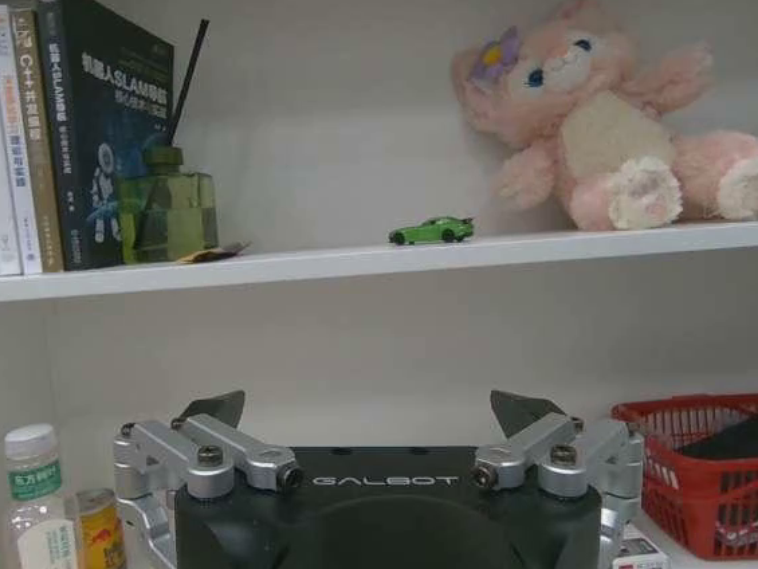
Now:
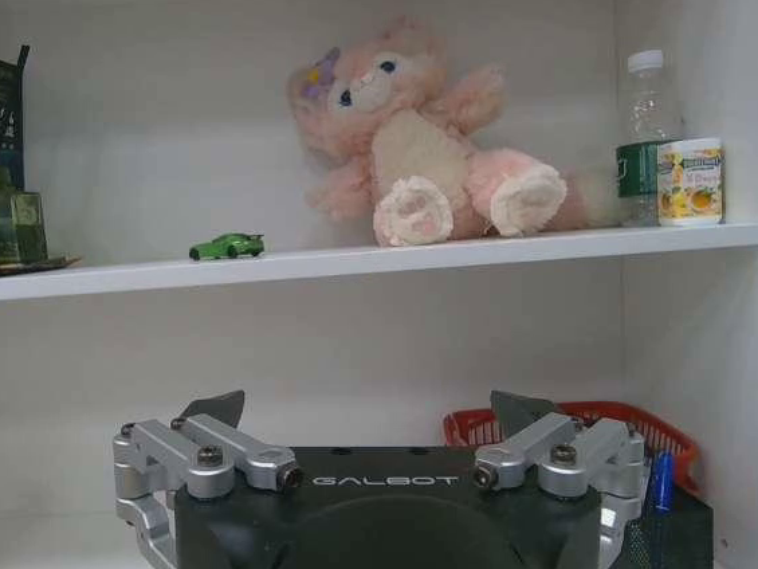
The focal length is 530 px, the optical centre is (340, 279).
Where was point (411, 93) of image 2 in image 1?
[610, 72]
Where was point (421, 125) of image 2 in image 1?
[621, 106]
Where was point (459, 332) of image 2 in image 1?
[620, 322]
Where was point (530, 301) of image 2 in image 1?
[693, 290]
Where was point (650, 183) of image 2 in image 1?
out of view
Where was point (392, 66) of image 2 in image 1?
[587, 45]
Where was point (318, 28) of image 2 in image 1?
[485, 8]
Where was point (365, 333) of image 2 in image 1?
[525, 324]
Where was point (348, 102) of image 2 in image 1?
[538, 82]
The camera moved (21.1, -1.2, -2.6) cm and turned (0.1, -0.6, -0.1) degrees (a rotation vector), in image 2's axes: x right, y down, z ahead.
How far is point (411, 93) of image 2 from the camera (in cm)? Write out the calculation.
Match in image 1: (610, 72)
Lens distortion: small
With the camera's turn undone = (610, 72) rotated by (-0.1, 0.6, 0.1) degrees = (617, 72)
Disparity in x = 617 - 411 = 206 px
Pixels from centre = 617 - 340 = 277 px
Depth = (focal length * move right - pixels from centre * move ahead) / disparity = (530 * 21.1 - 277 * (-2.6)) / 206 = (11183 - (-720.2)) / 206 = 11903.2 / 206 = 57.8 cm
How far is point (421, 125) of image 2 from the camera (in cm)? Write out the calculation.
Match in image 1: (621, 106)
Lens distortion: small
With the camera's turn undone = (621, 106) rotated by (-0.1, 0.6, 0.1) degrees = (628, 107)
Disparity in x = 628 - 421 = 207 px
Pixels from centre = 628 - 340 = 288 px
Depth = (focal length * move right - pixels from centre * move ahead) / disparity = (530 * 21.1 - 288 * (-2.6)) / 207 = (11183 - (-748.8)) / 207 = 11931.8 / 207 = 57.6 cm
